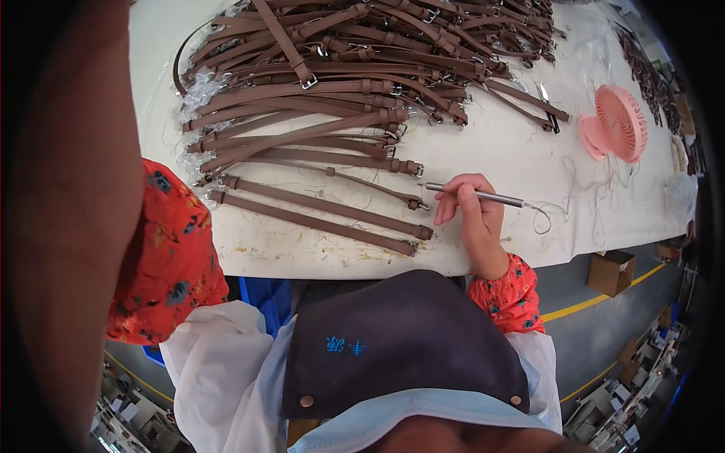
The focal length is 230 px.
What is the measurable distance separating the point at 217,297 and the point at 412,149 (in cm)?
31.0

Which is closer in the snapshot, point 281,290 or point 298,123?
point 298,123

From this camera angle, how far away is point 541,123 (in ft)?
0.927

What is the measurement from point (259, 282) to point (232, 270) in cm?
36.9

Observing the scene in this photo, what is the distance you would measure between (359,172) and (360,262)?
5.12 inches

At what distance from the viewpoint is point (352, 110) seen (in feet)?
0.968

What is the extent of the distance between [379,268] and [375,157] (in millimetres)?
159

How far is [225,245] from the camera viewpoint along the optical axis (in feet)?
1.115

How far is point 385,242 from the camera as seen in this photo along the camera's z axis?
1.056ft

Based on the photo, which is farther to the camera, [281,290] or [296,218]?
[281,290]

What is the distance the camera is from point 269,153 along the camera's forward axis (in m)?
0.315

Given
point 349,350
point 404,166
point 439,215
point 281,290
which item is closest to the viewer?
point 349,350

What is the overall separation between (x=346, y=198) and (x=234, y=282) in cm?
46.5

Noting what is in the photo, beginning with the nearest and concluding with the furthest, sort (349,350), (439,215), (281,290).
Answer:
(349,350) < (439,215) < (281,290)

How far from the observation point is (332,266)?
1.101ft

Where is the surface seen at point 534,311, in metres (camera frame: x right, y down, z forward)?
(0.279, 0.129, 0.269)

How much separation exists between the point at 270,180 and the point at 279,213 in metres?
0.051

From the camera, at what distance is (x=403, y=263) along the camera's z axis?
0.331 m

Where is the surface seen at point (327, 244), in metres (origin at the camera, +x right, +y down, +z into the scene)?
(-0.044, 0.021, 0.335)

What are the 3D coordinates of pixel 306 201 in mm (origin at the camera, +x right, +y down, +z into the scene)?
(-74, -40, 330)

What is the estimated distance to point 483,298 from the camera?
0.292 m

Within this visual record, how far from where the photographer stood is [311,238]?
33.4cm

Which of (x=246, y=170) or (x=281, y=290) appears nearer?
(x=246, y=170)
